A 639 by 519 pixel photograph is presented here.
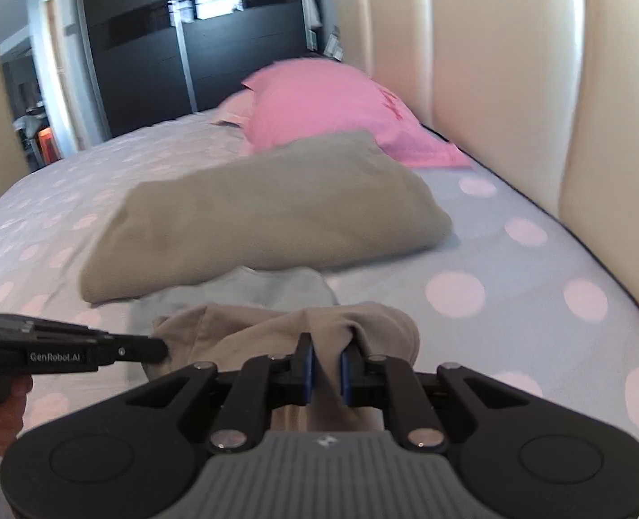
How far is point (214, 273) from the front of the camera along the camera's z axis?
1.305 feet

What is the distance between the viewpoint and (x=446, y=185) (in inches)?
22.82

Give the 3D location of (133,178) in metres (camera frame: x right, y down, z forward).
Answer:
(-0.515, -0.223, 0.799)

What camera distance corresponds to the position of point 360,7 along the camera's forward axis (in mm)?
1035

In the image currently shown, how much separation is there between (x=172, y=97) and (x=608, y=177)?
106.51 inches

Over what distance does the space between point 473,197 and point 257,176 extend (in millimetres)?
375

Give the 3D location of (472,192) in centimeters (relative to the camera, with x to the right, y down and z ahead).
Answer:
(27.8, -12.4, 55.5)

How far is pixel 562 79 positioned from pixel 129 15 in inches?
108.04

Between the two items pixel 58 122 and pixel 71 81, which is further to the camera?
pixel 58 122

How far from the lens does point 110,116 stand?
6.960ft

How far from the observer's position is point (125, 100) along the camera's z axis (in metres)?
2.09

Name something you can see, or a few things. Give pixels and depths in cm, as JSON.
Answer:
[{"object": "olive-grey pillow", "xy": [267, 211], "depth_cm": 45.5}, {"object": "polka-dot bedsheet", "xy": [536, 273], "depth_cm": 37.6}, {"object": "pink pillow", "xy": [330, 103], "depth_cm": 67.7}]

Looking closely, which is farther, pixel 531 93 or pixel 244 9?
pixel 244 9

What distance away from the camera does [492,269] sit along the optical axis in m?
0.39

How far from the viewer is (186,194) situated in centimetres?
50.0

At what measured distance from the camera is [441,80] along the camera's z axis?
702 millimetres

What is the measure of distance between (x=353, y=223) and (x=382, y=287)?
0.309 ft

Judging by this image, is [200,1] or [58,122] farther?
[58,122]
